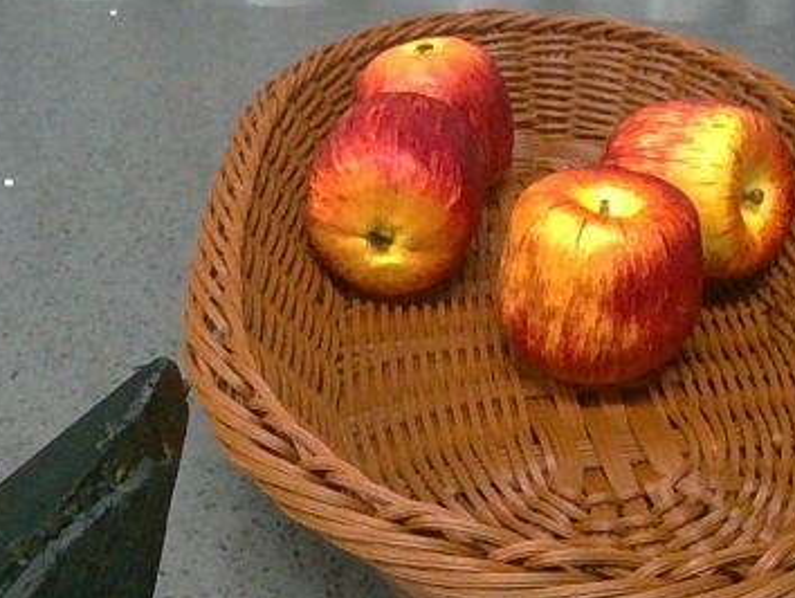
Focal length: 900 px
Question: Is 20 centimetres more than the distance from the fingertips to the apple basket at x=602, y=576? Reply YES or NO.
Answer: YES.

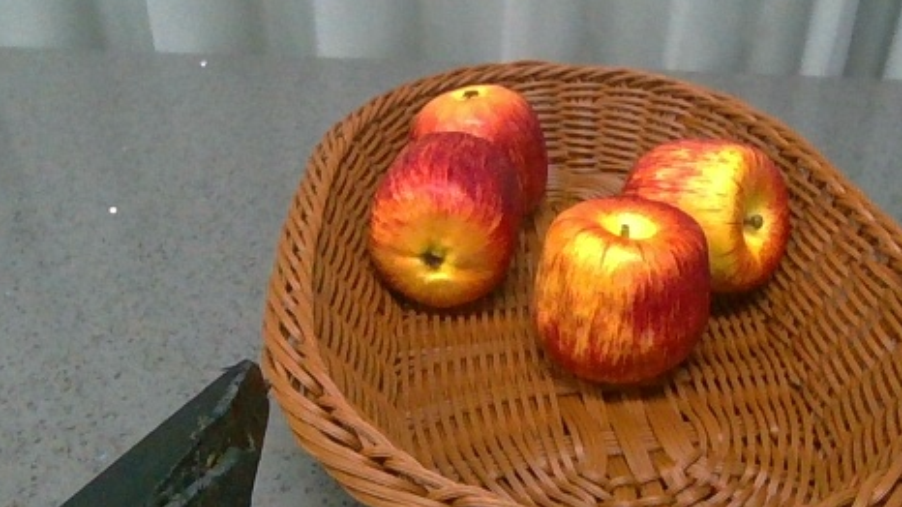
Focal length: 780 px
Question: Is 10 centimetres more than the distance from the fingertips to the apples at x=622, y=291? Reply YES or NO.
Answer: NO.

